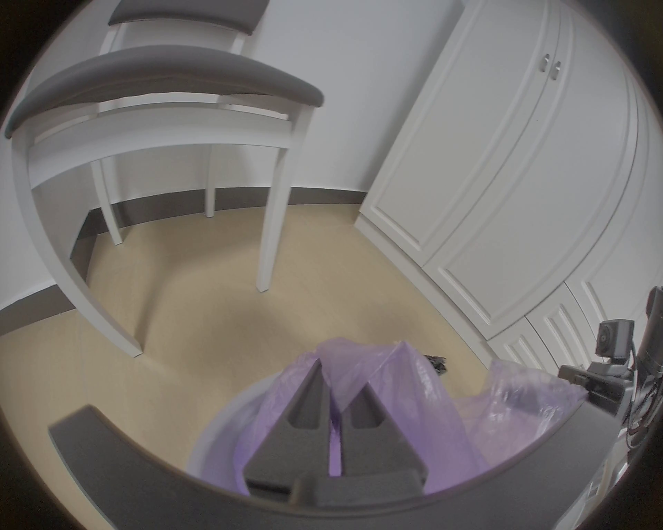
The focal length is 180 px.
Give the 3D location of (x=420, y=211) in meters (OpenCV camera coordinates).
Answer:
(0.348, -0.213, 0.633)

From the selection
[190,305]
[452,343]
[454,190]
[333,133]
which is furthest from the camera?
[333,133]

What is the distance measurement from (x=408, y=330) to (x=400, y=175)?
0.592 m

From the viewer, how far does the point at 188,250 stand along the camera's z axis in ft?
1.423

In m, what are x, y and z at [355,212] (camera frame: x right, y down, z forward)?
(0.149, -0.325, 1.049)

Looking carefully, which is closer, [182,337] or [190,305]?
[182,337]

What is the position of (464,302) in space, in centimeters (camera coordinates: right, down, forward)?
(50.7, 13.5, 57.0)

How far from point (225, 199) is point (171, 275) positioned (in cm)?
35.6

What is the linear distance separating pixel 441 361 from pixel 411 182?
0.622 meters

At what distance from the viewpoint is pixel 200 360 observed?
10.94 inches

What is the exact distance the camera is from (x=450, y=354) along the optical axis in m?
0.530

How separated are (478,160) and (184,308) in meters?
0.938

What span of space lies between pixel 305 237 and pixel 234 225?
0.880 feet

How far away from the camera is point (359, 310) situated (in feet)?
1.744

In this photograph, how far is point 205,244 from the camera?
47.5cm

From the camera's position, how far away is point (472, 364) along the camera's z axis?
53.0cm

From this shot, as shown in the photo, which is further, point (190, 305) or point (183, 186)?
point (183, 186)

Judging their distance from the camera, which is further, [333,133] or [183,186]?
[333,133]

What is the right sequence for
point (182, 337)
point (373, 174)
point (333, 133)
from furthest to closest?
point (373, 174) → point (333, 133) → point (182, 337)

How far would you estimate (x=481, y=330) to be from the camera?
536 millimetres

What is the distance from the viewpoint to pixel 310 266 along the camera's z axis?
586 mm

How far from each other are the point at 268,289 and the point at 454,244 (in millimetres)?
642

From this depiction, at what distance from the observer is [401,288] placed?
0.690 m
